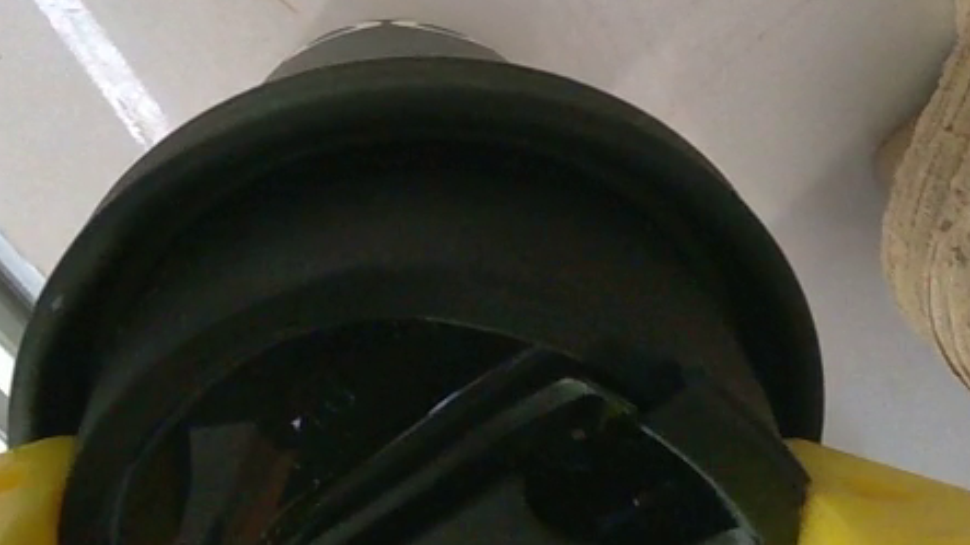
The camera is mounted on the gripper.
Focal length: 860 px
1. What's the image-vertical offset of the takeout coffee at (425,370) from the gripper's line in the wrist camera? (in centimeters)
up by 2.2cm
